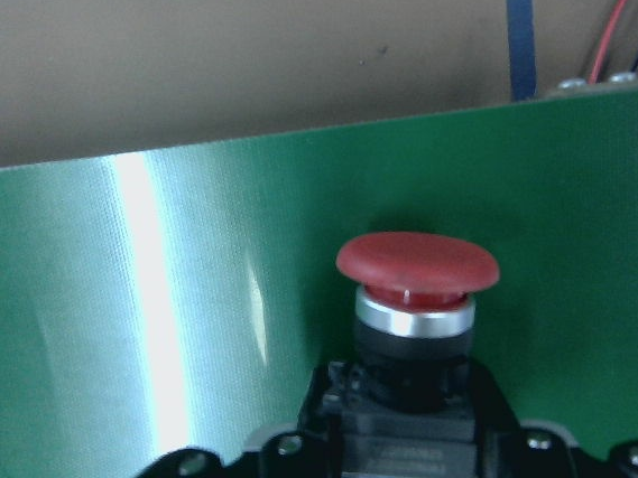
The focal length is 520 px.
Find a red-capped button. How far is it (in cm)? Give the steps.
Pixel: (409, 270)
Edge pixels: (337, 267), (497, 273)
Apparent span = √((497 - 337)² + (273 - 267)²) = 160 px
Actual span ≈ 4.2 cm
Depth = focal length · actual span / apparent span = 520 · 4.2 / 160 = 13.7 cm
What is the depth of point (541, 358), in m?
0.153
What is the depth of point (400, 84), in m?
0.215
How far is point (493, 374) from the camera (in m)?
0.154
